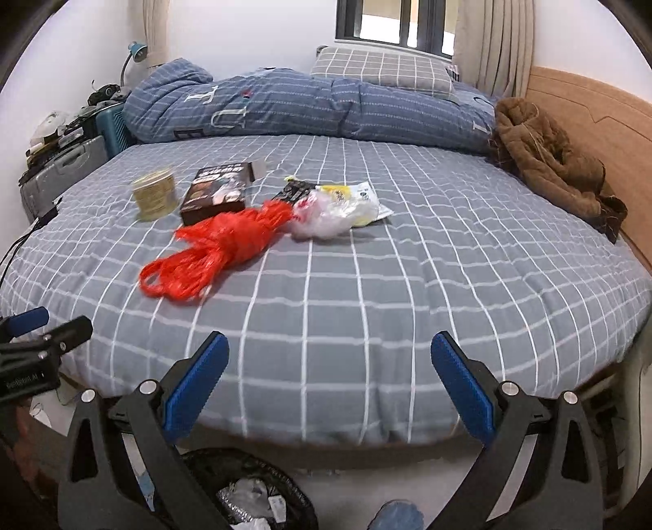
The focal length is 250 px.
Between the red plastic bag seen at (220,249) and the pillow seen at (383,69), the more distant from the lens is the pillow.
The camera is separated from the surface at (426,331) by 0.209 meters.
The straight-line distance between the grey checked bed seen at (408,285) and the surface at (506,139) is 0.843 meters.
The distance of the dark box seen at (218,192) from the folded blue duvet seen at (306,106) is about 0.607 meters.
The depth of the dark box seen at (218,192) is 0.303 meters.
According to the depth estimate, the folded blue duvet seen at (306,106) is 0.720 meters from the camera.
